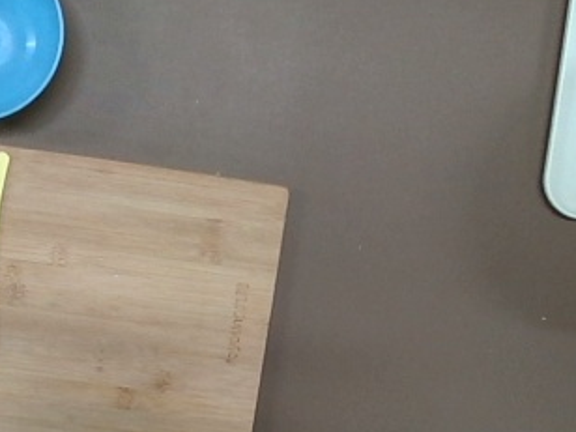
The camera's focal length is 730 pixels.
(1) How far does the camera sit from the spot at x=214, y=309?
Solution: 59.4 cm
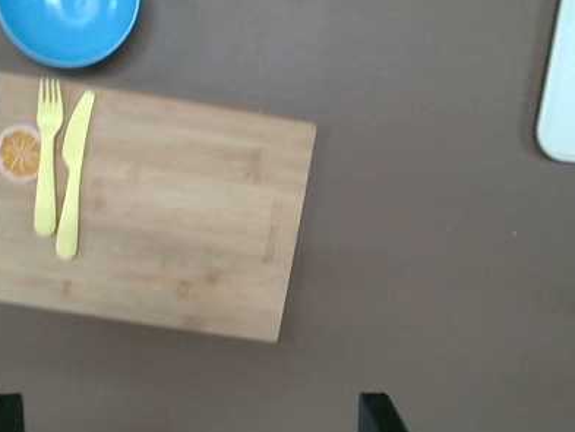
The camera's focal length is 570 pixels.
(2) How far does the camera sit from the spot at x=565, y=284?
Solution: 66.8 cm
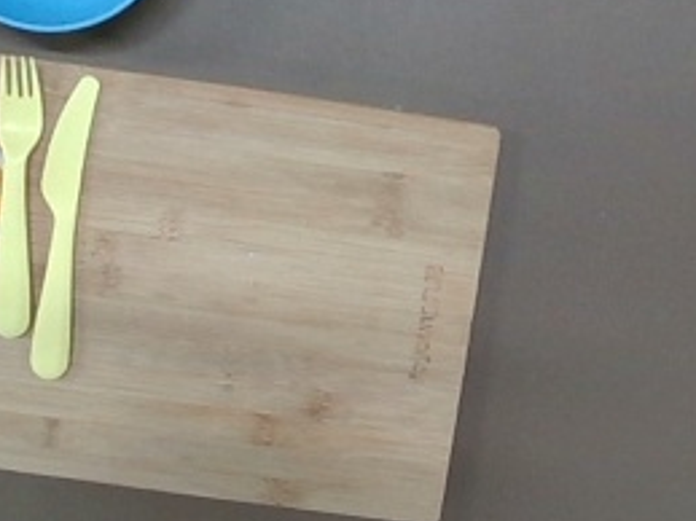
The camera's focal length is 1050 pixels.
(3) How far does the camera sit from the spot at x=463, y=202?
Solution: 59.3 cm
